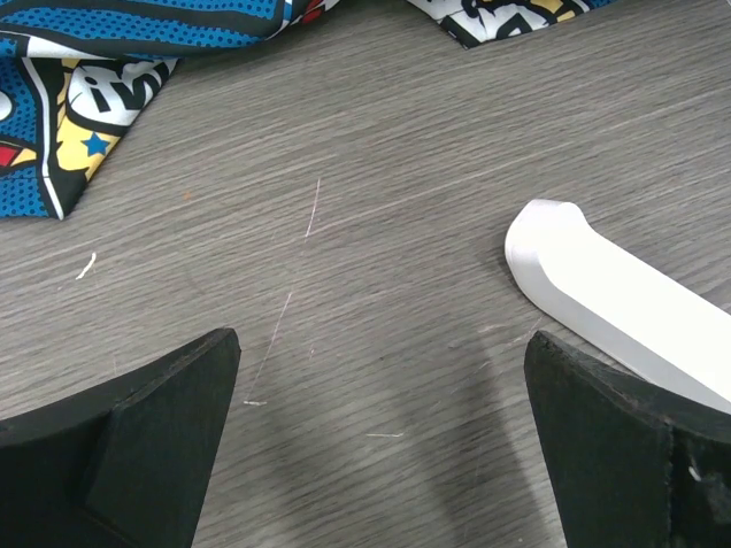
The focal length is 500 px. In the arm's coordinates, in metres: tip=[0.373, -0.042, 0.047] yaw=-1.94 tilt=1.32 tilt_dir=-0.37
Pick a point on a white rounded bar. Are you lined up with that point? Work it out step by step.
White rounded bar: at (641, 322)
Going straight down, the gripper lands at: (379, 373)
Offset right in the image ≈ 0.092 m
Offset up in the image ≈ 0.012 m
Image right, in the arm's axes = (cos(yaw), sin(yaw)) = (cos(-1.94), sin(-1.94)) = (-0.361, -0.933)
Image up, in the arm's axes = (-sin(yaw), cos(yaw)) = (0.933, -0.361)
Move = offset right × image right + offset up × image up = 0.092 × (-0.361, -0.933) + 0.012 × (0.933, -0.361) = (-0.022, -0.090) m
Target = tip + move = (0.373, -0.042) + (-0.022, -0.090) = (0.351, -0.132) m
Distance to move = √((-0.022)² + (-0.090)²) = 0.093 m
Lined up (within 0.02 m)? 0.093 ≥ 0.02, so no
